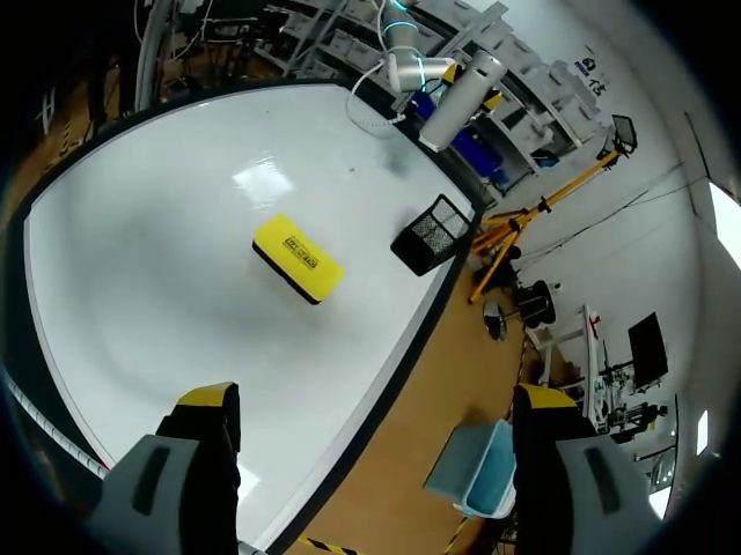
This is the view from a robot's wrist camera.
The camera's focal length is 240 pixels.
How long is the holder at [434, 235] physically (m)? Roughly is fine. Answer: 0.12 m.
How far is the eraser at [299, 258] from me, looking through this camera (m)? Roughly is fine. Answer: 0.26 m.
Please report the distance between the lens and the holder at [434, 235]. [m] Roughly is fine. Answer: 0.34 m.
